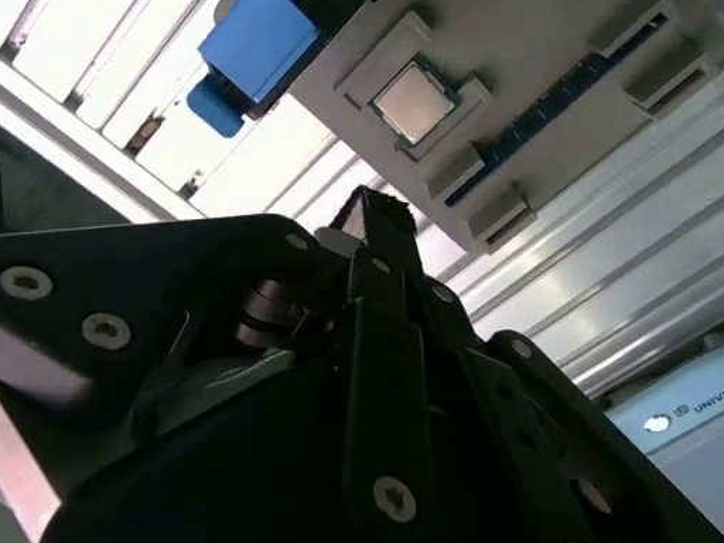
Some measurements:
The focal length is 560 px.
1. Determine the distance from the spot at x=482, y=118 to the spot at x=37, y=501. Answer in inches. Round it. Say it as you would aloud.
eleven inches
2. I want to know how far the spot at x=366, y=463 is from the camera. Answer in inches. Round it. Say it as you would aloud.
three inches
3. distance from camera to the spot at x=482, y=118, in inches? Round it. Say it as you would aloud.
twelve inches
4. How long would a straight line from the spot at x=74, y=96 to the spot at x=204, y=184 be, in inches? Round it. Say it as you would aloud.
three inches
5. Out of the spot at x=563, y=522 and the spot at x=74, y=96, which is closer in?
the spot at x=563, y=522
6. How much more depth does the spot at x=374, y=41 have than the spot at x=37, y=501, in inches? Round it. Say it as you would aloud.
nine inches
